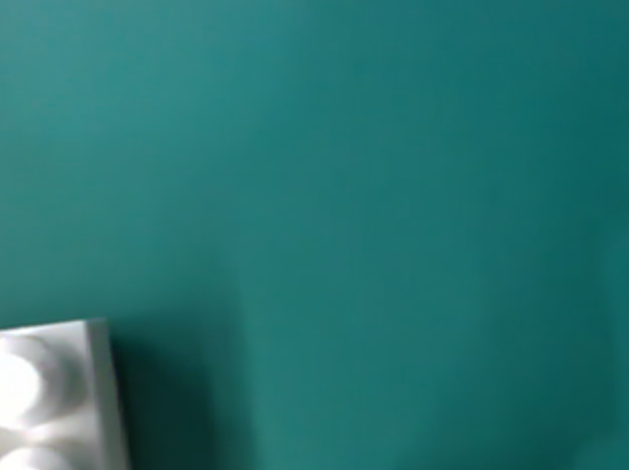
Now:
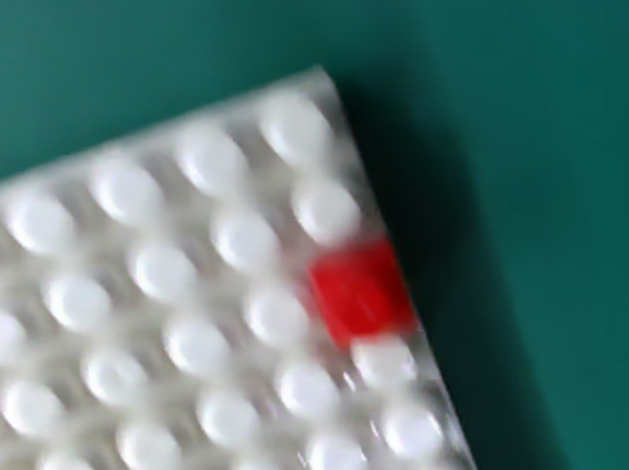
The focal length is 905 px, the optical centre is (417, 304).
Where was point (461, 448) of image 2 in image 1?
out of view
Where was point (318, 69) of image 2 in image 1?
[74, 319]
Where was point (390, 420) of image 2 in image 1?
out of view
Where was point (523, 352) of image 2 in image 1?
out of view
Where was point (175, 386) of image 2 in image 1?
out of view
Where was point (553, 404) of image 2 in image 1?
out of view
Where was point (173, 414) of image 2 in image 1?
out of view
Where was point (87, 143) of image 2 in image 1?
out of view
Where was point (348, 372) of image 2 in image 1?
out of view
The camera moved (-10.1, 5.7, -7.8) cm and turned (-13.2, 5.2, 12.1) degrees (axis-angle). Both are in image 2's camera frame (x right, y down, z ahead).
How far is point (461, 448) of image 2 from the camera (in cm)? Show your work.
Match in image 1: out of view, so can't triangulate
Depth by eye: about 38.8 cm
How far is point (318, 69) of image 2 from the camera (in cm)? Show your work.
Match in image 1: (74, 319)
Lens distortion: small
Corrected for the turn = (74, 319) rotated by (13.2, -5.2, -12.1) degrees = (-40, 191)
Shift in x = -40 - 318 = -358 px
Pixels from centre = -40 - 417 = -457 px
Depth = (focal length * move right - pixels from centre * move ahead) / shift = (905 * (-10.1) - (-457) * (-7.8)) / (-358) = (-9140.5 - 3564.6) / (-358) = -12705.1 / (-358) = 35.5 cm
